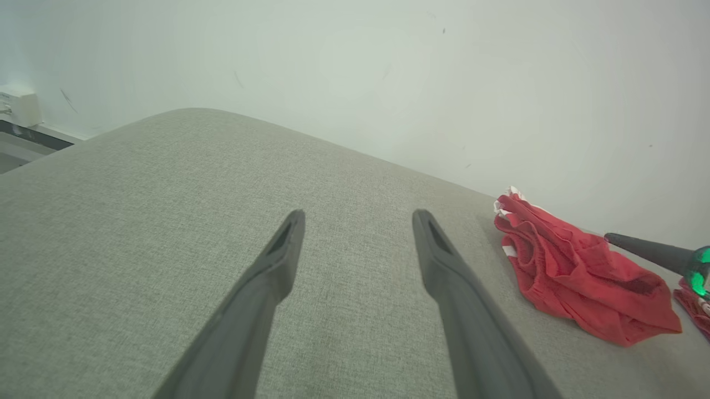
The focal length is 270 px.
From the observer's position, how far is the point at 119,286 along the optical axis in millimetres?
178

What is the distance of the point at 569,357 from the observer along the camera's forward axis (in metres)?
0.236

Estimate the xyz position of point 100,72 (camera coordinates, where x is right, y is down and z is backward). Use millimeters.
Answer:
(-652, -351, -640)

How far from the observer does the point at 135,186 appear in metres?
0.254

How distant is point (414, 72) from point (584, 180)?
511mm

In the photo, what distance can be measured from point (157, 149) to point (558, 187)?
0.841m

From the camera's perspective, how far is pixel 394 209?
13.28 inches

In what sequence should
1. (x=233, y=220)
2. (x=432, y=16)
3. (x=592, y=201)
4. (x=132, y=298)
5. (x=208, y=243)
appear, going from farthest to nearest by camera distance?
1. (x=592, y=201)
2. (x=432, y=16)
3. (x=233, y=220)
4. (x=208, y=243)
5. (x=132, y=298)

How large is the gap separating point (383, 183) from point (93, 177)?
329 mm

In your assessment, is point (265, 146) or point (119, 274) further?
point (265, 146)

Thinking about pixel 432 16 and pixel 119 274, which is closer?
pixel 119 274

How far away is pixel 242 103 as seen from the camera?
0.650 metres

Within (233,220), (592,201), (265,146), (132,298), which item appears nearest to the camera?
(132,298)

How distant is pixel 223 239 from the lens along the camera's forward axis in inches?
9.07

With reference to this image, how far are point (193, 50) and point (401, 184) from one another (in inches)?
23.01

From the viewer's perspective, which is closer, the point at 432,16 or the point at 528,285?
the point at 528,285

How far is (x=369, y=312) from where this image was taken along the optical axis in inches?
8.44

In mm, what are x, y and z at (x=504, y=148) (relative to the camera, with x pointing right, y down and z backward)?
(355, -152, -644)

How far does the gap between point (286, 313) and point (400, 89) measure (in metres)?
0.555

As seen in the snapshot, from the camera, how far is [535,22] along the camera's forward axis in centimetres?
51.2

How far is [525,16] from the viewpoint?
50.9 cm

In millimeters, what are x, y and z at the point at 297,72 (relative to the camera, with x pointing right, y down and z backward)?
(-137, -316, -604)

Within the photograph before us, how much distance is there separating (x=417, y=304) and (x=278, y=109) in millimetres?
585
